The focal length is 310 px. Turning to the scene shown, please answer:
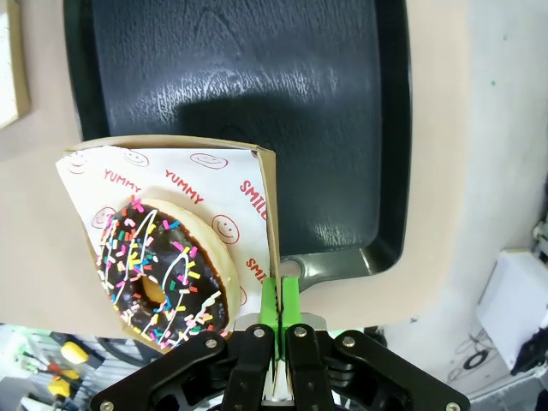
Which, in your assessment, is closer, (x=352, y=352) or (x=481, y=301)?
(x=352, y=352)

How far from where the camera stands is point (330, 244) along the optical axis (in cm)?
31.6

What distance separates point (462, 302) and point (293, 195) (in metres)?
1.753

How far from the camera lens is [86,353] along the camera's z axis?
589 millimetres

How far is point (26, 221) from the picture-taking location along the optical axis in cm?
30.2

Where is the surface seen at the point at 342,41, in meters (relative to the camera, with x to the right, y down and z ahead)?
(0.057, -0.145, 0.231)

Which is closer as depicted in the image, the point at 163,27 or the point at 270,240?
the point at 270,240

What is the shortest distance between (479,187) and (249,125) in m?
1.367

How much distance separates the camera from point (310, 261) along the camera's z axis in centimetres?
31.6

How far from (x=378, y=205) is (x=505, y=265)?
160.7 cm

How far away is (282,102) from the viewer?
25.3cm

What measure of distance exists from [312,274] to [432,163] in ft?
0.546

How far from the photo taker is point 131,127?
25.6 cm

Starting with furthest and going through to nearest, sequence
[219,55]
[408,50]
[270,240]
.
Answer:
[219,55] > [408,50] > [270,240]

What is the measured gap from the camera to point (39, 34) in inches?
8.36

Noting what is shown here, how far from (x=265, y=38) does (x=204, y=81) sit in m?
0.063

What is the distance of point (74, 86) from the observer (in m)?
0.215

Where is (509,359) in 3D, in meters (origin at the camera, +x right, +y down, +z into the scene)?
(1.282, 0.798, 1.209)

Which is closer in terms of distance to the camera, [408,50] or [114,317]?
[408,50]

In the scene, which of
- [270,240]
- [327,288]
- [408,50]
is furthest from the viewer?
[327,288]

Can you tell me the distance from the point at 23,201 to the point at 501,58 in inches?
60.98

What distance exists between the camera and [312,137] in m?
0.267

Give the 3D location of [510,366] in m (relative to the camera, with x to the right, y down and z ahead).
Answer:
(1.287, 0.840, 1.189)
